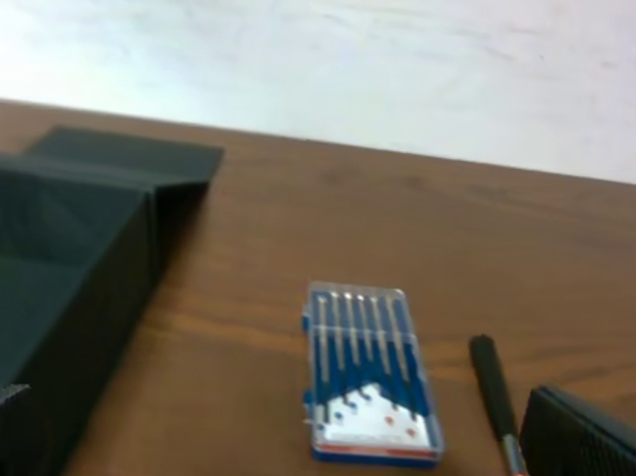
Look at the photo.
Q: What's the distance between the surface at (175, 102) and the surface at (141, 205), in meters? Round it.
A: They're about 0.31 meters apart.
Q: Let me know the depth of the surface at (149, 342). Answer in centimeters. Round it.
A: Depth: 32 centimeters.
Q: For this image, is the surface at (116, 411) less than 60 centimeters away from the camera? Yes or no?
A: yes
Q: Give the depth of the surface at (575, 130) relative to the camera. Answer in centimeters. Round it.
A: About 59 centimeters from the camera.
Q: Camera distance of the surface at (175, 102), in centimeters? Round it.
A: Roughly 57 centimeters from the viewpoint.
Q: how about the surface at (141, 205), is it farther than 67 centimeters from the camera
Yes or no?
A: no
